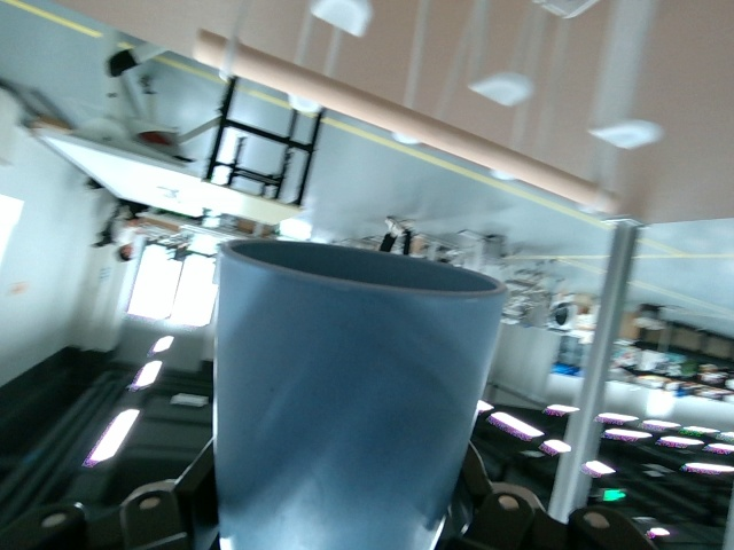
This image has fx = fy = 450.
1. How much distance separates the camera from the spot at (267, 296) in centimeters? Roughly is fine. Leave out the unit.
10
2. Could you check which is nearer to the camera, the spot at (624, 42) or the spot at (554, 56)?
spot at (624, 42)
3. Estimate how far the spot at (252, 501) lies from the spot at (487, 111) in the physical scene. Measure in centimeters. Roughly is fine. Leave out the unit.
55
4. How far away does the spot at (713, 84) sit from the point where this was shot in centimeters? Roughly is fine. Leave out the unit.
41
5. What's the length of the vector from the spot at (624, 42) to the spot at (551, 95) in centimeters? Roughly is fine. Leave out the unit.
22
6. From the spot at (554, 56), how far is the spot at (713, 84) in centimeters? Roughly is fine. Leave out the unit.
15
